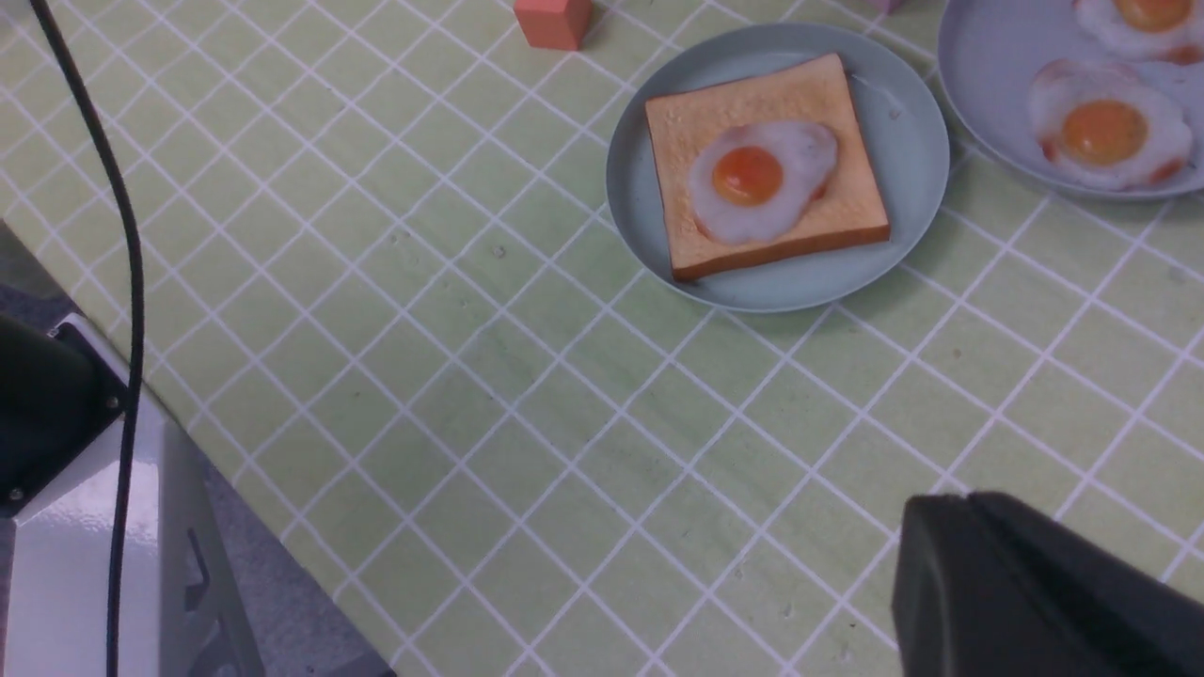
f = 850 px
I'm wondering whether the egg near (x=763, y=167) is less wide than 20 cm. Yes or no?
Answer: Yes
Compute the depth of the egg near (x=763, y=167) in camera coordinates. Answer in centimeters.
Answer: 46.9 cm
